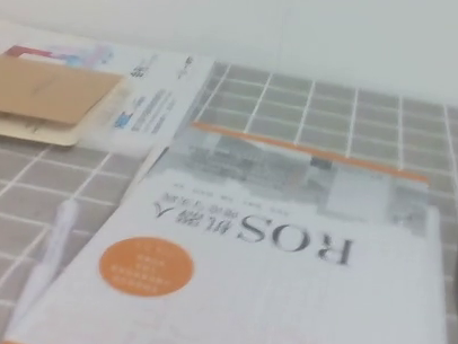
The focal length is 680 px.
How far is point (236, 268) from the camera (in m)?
0.38
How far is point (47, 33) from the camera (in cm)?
77.5
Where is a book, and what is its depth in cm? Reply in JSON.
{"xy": [243, 297], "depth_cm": 36.4}
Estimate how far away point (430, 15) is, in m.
0.70
